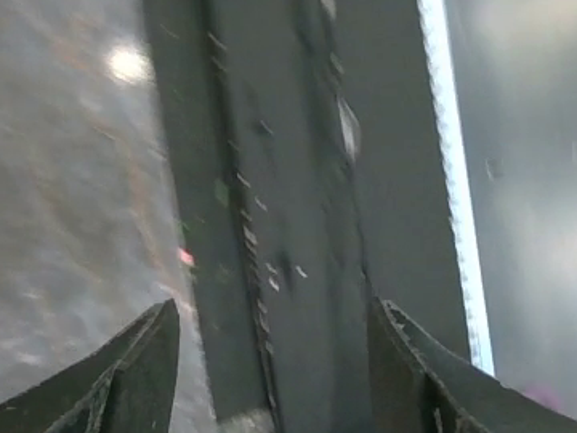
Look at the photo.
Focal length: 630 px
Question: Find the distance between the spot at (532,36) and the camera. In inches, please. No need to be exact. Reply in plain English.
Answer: I'd estimate 14 inches.

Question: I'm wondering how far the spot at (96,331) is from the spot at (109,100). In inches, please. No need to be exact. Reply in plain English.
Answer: Looks like 5 inches.

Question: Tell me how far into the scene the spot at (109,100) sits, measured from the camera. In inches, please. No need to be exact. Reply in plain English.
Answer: Approximately 12 inches.

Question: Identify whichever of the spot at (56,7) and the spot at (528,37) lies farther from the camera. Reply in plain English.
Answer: The more distant is the spot at (528,37).

